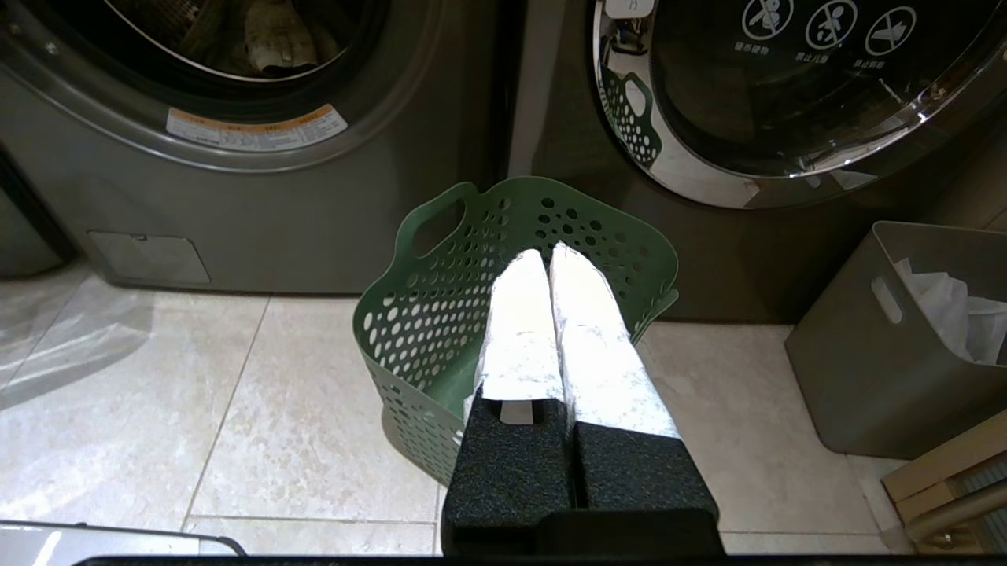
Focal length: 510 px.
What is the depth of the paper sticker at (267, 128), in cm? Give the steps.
Actual size ≈ 24.4 cm
Edge pixels: (168, 131), (347, 126)
Size in pixels = √((347 - 168)² + (131 - 126)²) = 179 px
Distance from the camera = focal length × actual size / size in pixels = 510 × 24.4 / 179 = 69.5 cm
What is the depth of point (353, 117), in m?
0.683
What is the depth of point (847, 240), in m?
0.812
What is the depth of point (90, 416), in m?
0.754
